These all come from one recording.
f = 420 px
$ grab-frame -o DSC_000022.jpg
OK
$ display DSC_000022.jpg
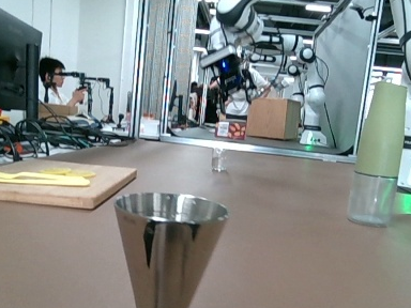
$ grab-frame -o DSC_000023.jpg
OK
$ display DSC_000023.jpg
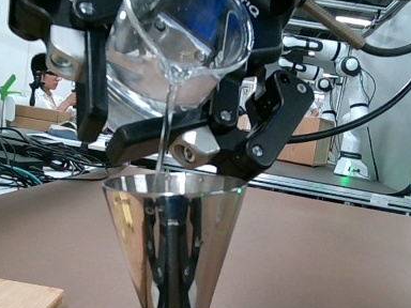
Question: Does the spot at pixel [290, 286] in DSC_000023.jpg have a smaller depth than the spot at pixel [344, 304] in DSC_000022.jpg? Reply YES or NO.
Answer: NO

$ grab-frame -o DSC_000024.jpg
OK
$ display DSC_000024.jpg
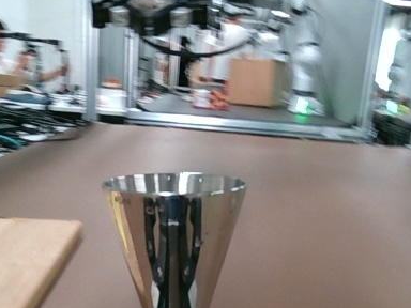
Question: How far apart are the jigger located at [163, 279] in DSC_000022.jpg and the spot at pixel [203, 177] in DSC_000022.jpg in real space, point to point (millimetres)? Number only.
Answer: 848

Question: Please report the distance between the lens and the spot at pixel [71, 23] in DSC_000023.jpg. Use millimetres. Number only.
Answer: 201

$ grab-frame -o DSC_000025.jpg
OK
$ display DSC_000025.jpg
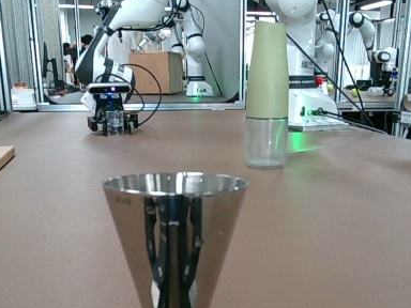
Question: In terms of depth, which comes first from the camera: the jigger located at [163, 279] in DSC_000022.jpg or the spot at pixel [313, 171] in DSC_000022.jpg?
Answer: jigger located at [163, 279] in DSC_000022.jpg

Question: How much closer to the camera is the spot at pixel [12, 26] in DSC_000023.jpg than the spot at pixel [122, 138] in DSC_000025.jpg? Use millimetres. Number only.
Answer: 832

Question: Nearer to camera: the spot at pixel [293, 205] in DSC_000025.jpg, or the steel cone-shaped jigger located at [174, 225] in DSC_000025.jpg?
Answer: steel cone-shaped jigger located at [174, 225] in DSC_000025.jpg

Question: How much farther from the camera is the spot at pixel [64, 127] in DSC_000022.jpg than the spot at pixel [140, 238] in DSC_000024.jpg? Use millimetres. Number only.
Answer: 1534

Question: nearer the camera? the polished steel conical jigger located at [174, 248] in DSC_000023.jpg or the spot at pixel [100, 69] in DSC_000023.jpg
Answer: polished steel conical jigger located at [174, 248] in DSC_000023.jpg

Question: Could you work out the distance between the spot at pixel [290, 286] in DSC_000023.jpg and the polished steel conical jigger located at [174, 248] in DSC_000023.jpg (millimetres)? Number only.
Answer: 444

